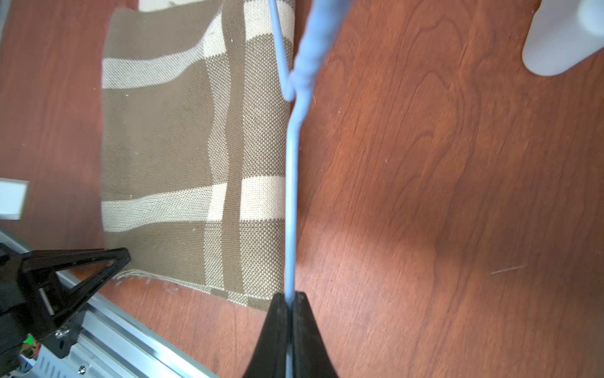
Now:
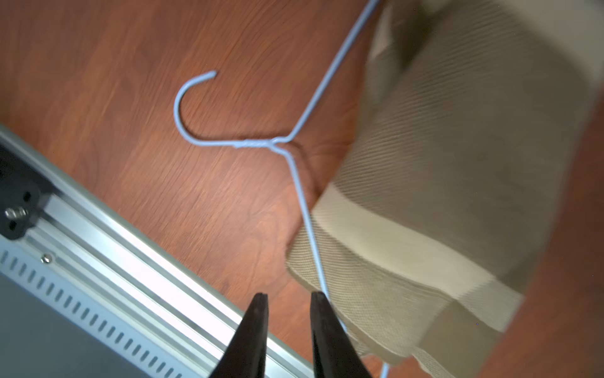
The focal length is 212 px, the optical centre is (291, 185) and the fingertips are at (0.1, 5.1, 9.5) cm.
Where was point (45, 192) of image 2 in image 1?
[82, 310]
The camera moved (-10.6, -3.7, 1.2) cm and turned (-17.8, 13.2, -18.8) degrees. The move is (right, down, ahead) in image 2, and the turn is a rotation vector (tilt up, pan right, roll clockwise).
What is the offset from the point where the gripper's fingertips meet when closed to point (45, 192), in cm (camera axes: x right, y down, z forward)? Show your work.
Same point in image 1: (82, 310)
Lens distortion: small
Corrected for the turn = (82, 310) rotated by (17.8, -13.2, 18.8) degrees = (-44, 164)
Parallax in x = -44 - 45 = -89 px
Pixels from centre = -44 - 291 = -335 px
Depth = (focal length × move right - pixels from centre × move ahead) / parallax = (212 × (-10.6) - (-335) × 1.2) / (-89) = (-2247.2 - (-402)) / (-89) = -1845.2 / (-89) = 20.7 cm
Right of the camera = (x - centre x) × depth / focal length = (45 - 291) × 20.7 / 212 = -24.0 cm
Down from the camera = (y - centre y) × depth / focal length = (192 - 185) × 20.7 / 212 = 0.7 cm
From the fingertips = (right, down, depth) - fingertips = (-24.0, 0.7, 20.7) - (0.1, 5.1, 9.5) = (-24.1, -4.4, 11.2) cm
If I closed now, would that point be between the fingertips? no
